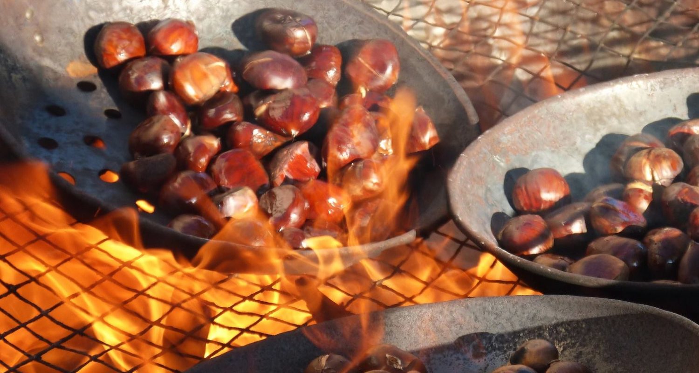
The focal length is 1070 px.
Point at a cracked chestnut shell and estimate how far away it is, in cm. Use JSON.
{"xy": [287, 31], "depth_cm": 61.5}
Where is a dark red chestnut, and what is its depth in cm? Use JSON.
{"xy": [349, 138], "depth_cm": 57.1}
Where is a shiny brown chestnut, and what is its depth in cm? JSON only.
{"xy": [600, 267], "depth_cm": 47.8}
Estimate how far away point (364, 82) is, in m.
0.626
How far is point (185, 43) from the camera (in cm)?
61.2
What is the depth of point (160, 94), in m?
0.582
